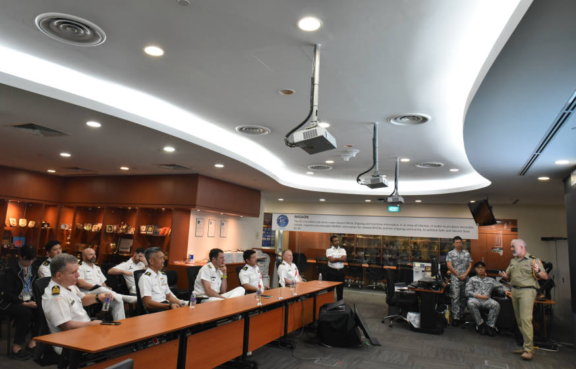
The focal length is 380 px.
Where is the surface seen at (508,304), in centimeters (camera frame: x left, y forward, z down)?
(-410, 701, 224)

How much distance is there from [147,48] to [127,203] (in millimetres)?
5926

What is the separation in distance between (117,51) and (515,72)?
3.29 meters

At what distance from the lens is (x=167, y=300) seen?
4.68 metres

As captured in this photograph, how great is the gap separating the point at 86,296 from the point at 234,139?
10.8 ft

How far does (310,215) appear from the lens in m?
11.4

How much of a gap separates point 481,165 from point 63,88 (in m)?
5.84

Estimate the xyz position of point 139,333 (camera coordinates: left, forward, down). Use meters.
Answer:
(1.11, 2.81, 1.11)

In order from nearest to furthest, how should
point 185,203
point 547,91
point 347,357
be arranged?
point 547,91
point 347,357
point 185,203

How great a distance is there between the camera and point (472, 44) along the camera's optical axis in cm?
319

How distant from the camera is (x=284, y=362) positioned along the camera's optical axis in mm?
4637

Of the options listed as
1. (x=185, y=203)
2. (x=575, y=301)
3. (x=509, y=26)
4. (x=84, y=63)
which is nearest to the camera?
(x=509, y=26)

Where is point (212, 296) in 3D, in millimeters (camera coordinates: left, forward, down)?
(1016, 5074, 1513)

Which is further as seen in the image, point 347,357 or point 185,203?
point 185,203

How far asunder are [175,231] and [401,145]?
4.99 m

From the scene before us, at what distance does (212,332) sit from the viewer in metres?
3.63

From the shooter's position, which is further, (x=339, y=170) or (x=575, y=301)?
(x=339, y=170)

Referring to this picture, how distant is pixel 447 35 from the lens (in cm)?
303

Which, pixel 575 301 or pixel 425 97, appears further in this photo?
pixel 575 301

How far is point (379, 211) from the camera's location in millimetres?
12758

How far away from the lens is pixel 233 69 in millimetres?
3707

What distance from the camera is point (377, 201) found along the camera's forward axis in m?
12.4

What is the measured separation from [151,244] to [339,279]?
4505 millimetres
